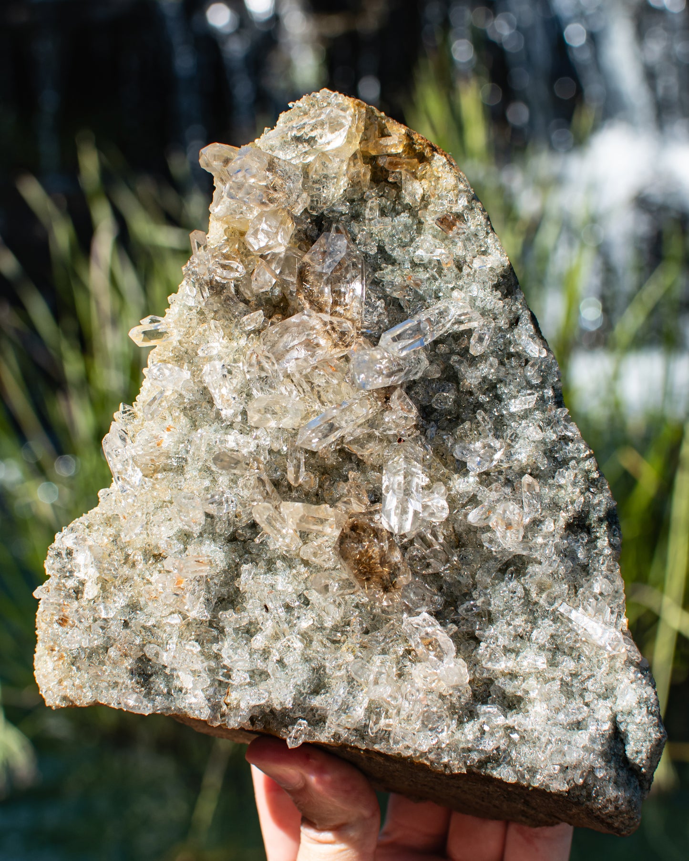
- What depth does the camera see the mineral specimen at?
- 10.7 inches
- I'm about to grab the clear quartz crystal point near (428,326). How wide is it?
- 0.3 inches
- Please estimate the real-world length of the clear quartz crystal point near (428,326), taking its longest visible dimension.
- 1.0 inches
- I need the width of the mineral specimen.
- 5.8 inches
